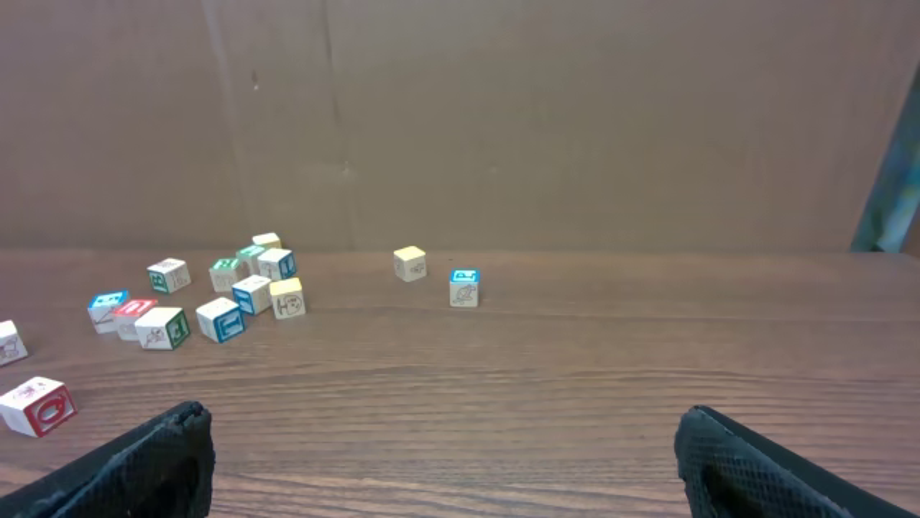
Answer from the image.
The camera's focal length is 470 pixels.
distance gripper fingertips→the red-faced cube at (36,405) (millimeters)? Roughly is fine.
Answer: ~403mm
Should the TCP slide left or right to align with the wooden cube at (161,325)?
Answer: Left
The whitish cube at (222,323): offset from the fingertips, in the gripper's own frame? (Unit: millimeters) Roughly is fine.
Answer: Left 231mm; down 176mm; forward 313mm
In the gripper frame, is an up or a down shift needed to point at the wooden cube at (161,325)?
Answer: Down
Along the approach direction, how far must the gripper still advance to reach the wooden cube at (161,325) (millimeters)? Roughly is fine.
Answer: ~295mm
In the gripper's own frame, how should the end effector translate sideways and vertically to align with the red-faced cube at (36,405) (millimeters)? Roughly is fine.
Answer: Left 311mm; down 170mm
